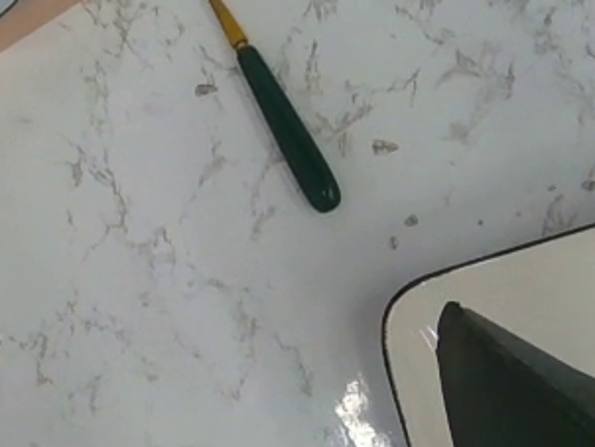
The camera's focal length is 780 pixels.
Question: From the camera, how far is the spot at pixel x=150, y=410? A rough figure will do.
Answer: 0.34 metres.

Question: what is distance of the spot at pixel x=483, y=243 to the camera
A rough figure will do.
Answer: 0.32 metres.

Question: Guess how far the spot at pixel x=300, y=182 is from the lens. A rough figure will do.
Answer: 0.33 metres.

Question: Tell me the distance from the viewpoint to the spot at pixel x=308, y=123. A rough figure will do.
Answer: 0.34 metres.

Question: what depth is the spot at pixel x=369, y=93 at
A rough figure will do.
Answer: 0.34 metres.

